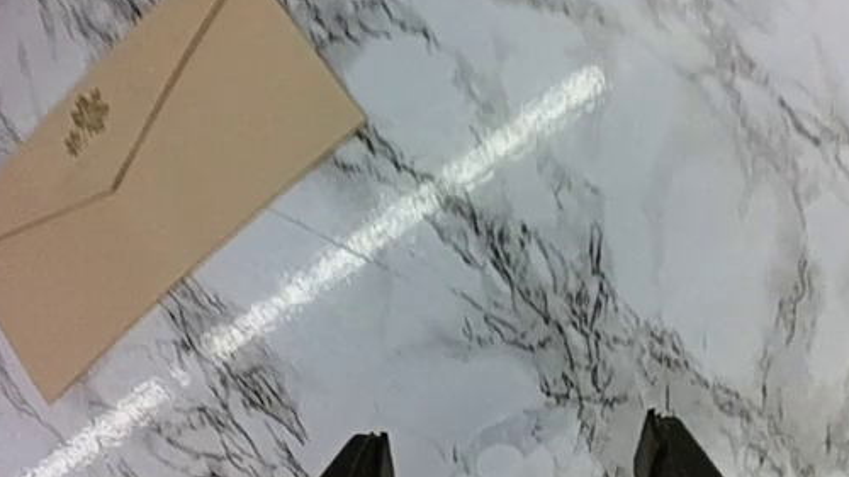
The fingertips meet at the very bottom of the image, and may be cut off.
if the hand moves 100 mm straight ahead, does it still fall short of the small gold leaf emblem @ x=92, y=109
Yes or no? yes
